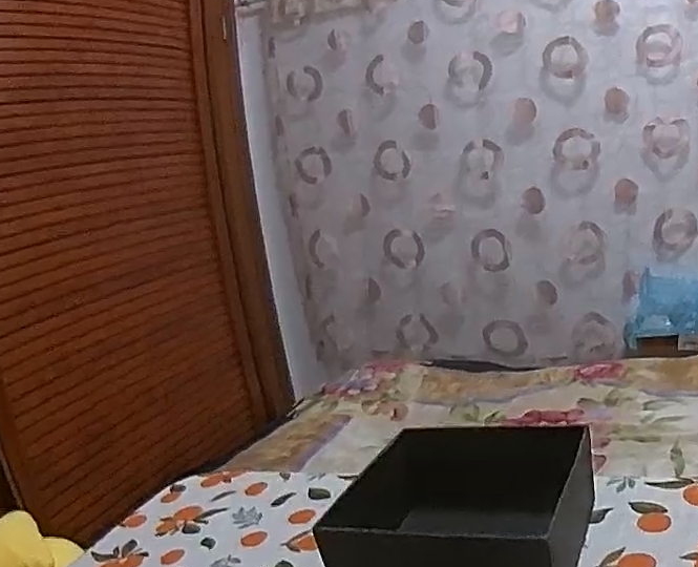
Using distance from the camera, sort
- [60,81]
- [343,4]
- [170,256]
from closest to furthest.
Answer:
[60,81], [170,256], [343,4]

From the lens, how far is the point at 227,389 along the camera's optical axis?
1.471 metres

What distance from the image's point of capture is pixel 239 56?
2.504 metres

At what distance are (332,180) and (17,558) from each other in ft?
6.382

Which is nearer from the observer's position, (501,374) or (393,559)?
(393,559)

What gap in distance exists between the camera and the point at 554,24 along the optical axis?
202.9 centimetres

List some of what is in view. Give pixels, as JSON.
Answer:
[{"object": "open black square cardboard box", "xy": [462, 523]}]

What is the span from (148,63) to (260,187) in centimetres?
120.4

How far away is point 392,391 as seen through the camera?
1530mm

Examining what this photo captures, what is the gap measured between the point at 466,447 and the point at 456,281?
1.935 m

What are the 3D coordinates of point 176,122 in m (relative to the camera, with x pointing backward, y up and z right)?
(-1.405, 0.374, -0.398)

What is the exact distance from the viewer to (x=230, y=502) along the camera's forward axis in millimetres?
512

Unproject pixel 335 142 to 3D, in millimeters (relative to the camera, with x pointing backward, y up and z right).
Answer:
(-2419, 534, -70)

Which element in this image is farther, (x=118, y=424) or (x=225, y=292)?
(x=225, y=292)

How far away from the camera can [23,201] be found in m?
1.021

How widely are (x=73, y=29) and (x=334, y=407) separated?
102.3cm

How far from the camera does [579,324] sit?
7.031 feet

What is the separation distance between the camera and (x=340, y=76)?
2373mm
